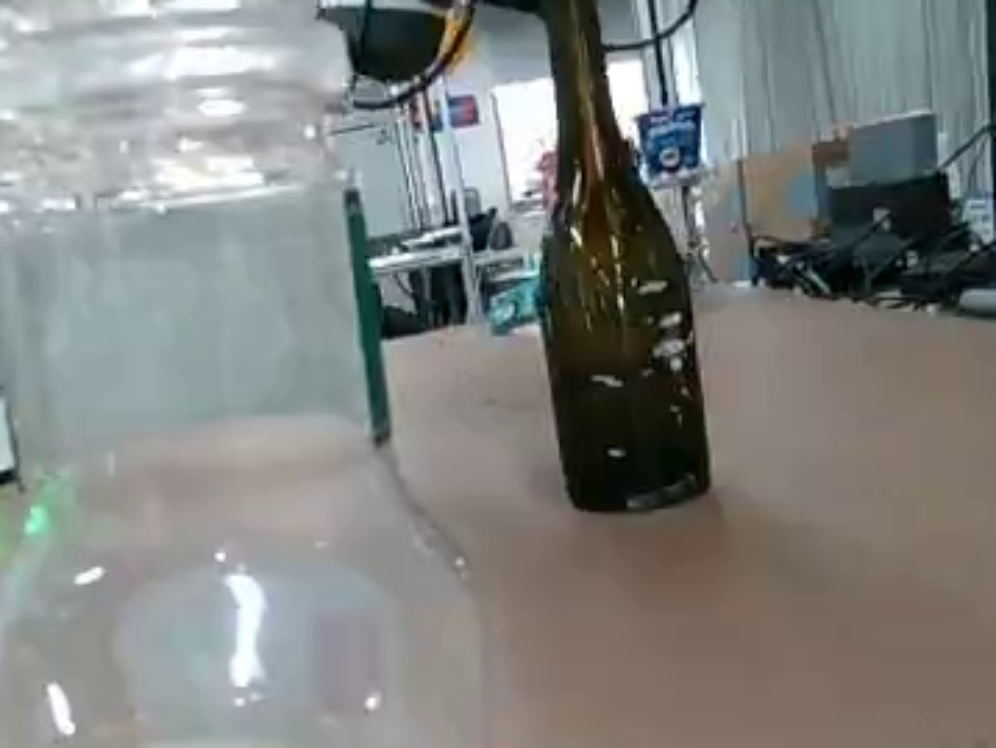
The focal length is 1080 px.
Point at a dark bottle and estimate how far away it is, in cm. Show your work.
Position in the image: (616, 315)
Opposite edges: (546, 251), (667, 235)
Size in pixels = √((667 − 546)² + (251 − 235)²) = 122 px
Actual size ≈ 6.7 cm
Depth = focal length × actual size ÷ size in pixels = 1080 × 6.7 ÷ 122 = 59.3 cm
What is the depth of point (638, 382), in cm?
59.6
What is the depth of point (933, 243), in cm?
138.9
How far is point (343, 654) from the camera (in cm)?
10.2
